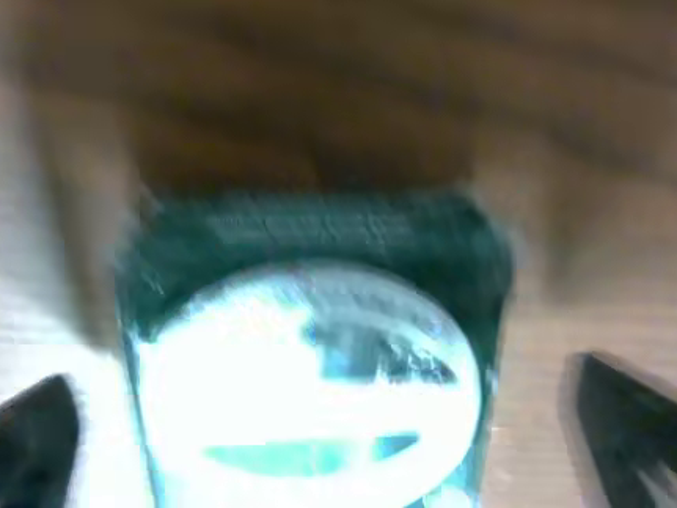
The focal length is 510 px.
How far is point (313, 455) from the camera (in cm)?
8.6
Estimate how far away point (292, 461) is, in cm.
8.7
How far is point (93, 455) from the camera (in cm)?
11.9
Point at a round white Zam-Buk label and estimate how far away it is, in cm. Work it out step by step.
Position in the image: (310, 381)
Opposite edges: (140, 384), (479, 384)
Span in pixels = 479 - 140 = 339 px
Actual span ~ 5.6 cm
Depth = focal length * actual span / span in pixels = 510 * 5.6 / 339 = 8.4 cm
